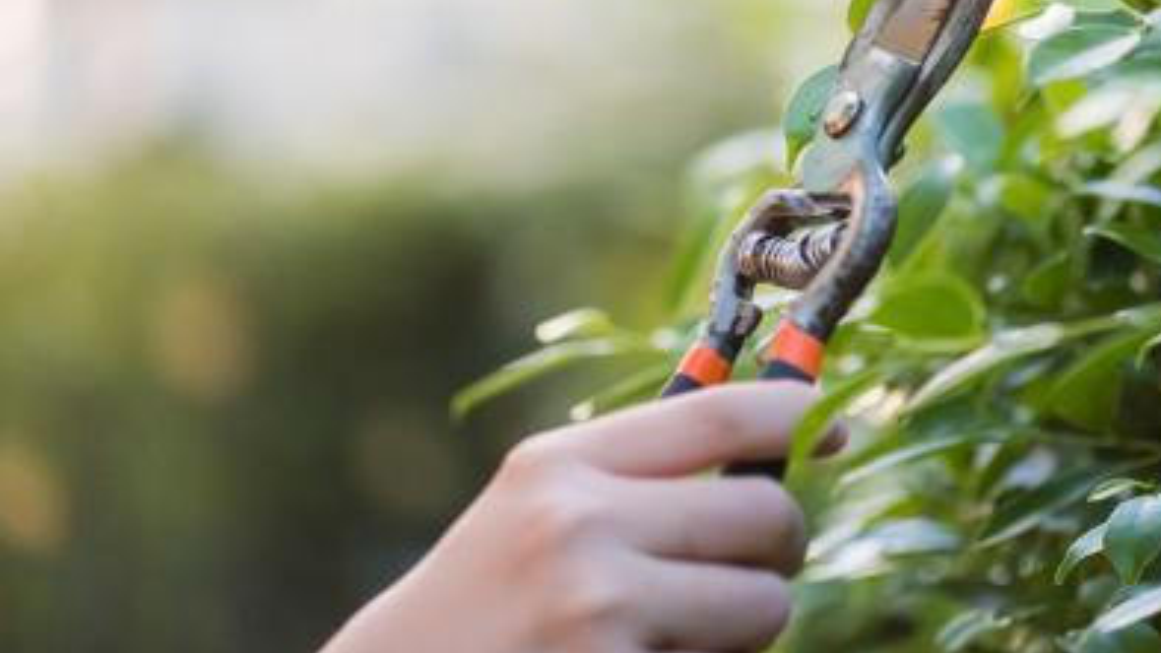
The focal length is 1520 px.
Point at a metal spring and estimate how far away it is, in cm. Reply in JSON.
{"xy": [787, 255], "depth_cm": 28.1}
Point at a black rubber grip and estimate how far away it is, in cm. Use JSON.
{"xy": [769, 462], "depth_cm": 25.3}
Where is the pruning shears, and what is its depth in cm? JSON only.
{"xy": [855, 146], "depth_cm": 28.4}
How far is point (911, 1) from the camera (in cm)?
29.0
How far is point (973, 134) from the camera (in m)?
0.40
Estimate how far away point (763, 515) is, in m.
0.25
